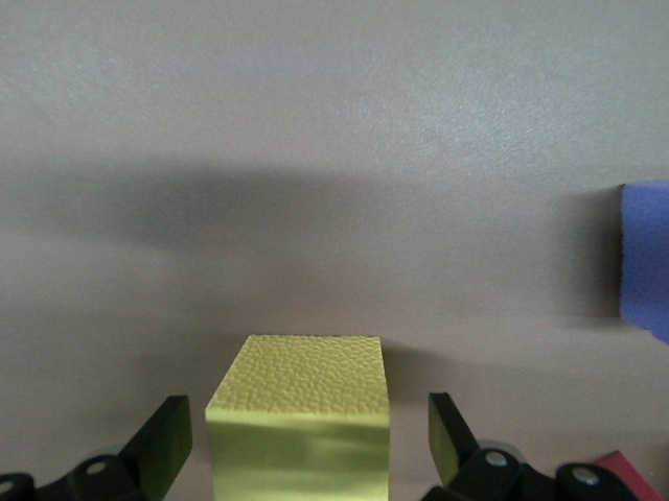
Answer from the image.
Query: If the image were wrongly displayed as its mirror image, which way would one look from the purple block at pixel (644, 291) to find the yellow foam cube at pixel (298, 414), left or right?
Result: right
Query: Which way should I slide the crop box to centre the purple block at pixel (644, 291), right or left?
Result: right
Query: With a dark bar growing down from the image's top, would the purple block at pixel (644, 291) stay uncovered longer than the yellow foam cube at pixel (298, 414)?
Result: no
